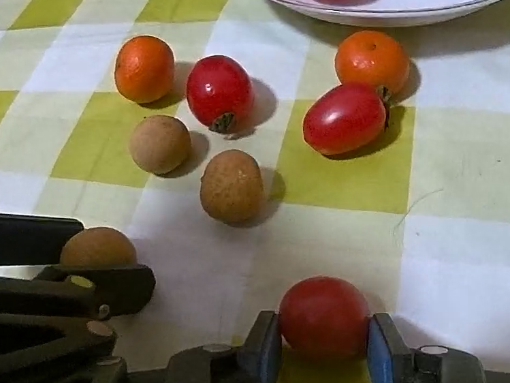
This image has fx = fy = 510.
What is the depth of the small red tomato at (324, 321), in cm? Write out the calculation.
Physical span: about 2.5 cm
Endpoints: (324, 276), (324, 362)
Span in the image = 362 - 276 = 86 px
Depth = focal length * physical span / span in the image = 510 * 2.5 / 86 = 14.8 cm
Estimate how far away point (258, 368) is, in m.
0.104
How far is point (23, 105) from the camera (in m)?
0.251
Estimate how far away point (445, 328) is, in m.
0.170
